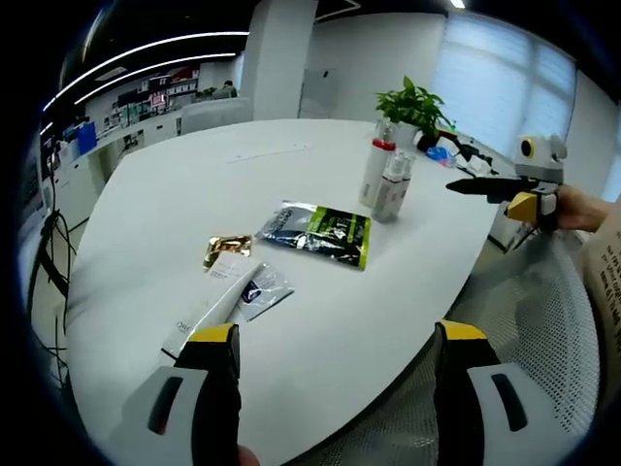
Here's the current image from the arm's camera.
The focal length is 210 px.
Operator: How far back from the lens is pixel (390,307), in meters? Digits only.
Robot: 0.229
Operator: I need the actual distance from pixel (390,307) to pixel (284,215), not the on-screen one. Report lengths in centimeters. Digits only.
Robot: 21.6
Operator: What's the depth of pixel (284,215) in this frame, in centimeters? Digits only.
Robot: 33.2
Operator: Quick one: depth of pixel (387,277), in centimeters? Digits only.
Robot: 26.5
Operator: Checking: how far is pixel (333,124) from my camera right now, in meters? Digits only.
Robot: 1.064
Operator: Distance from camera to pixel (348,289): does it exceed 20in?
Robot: no
